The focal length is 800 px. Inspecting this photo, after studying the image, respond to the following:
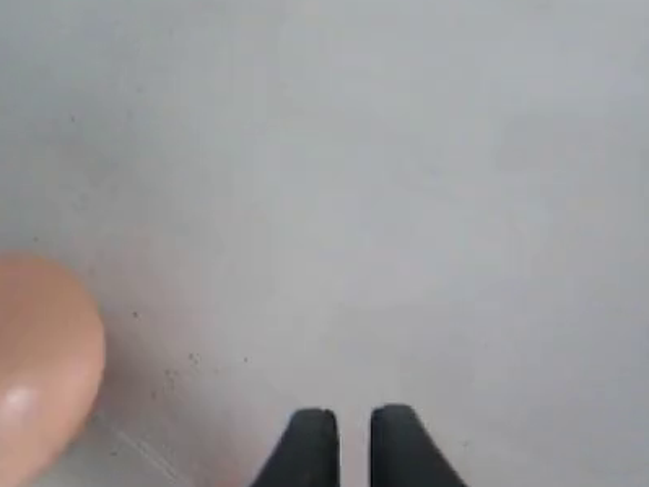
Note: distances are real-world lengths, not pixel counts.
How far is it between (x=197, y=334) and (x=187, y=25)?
65 millimetres

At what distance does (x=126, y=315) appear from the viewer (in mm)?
180

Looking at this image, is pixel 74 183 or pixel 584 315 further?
pixel 74 183

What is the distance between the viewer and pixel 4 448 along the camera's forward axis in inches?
5.99

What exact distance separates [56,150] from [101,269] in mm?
28

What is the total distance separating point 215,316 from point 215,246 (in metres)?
0.015

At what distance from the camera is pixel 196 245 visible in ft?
0.564

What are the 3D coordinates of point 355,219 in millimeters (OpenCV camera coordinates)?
(6, -5, 160)

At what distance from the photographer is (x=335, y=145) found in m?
0.159

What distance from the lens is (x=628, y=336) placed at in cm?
14.9

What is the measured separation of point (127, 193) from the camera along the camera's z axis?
175 mm

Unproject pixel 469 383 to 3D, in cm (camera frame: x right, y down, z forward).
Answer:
(2.9, 2.8, 15.9)

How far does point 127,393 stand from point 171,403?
11 mm

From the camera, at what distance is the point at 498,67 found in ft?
0.485

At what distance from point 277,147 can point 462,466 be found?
7.5 centimetres

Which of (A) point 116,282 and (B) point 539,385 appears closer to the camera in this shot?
(B) point 539,385

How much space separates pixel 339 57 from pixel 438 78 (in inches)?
0.78

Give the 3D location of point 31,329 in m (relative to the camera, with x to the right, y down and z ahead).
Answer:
(-0.055, 0.016, 0.153)

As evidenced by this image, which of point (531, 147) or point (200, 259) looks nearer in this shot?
point (531, 147)

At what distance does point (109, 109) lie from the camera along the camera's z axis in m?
0.173

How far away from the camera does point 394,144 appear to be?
15.6 cm
